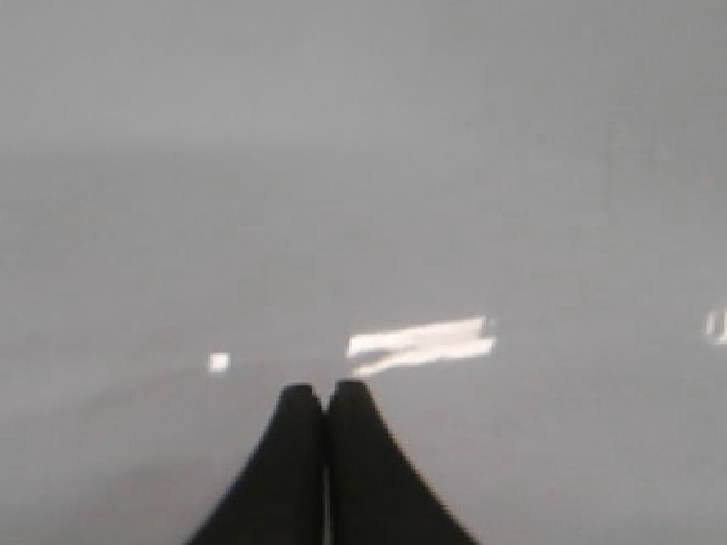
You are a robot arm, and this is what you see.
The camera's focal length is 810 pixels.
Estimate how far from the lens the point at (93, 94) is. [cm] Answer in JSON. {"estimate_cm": 16.8}
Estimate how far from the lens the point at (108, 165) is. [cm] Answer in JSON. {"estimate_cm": 16.9}
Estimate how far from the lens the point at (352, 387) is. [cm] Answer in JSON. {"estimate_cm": 10.9}
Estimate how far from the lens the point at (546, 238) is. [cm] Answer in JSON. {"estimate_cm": 17.7}
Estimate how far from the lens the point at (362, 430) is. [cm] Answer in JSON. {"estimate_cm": 9.8}
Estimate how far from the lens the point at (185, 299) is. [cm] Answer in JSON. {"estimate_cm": 17.1}
